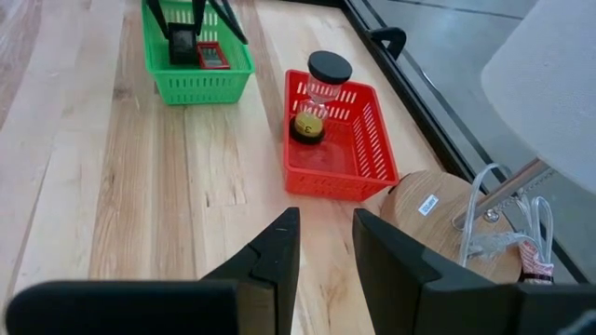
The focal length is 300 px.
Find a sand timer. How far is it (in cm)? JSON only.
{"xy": [330, 68], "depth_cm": 30.2}
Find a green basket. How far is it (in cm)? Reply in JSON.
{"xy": [191, 85], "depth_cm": 33.5}
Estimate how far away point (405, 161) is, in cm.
39.6
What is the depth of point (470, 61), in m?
2.400
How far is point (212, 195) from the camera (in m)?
0.297
